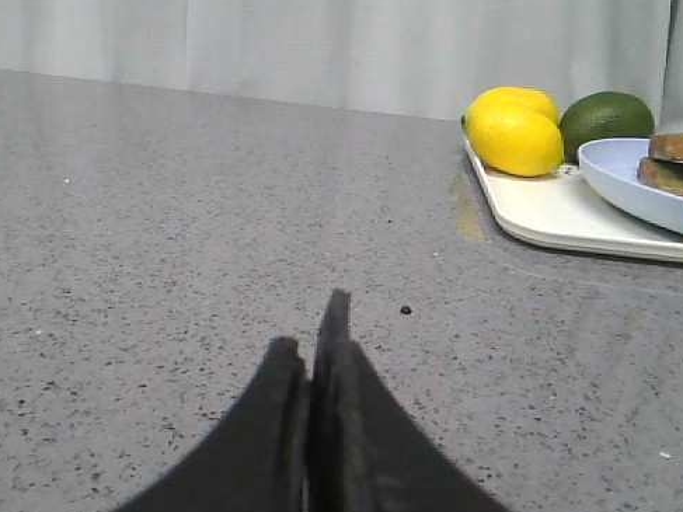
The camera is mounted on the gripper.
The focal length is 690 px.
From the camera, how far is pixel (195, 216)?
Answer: 428 millimetres
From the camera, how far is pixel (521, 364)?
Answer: 306 millimetres
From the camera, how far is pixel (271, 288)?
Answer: 349 millimetres
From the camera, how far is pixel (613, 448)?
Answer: 260 millimetres
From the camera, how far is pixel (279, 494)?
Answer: 74 millimetres
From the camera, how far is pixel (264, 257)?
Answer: 384 millimetres
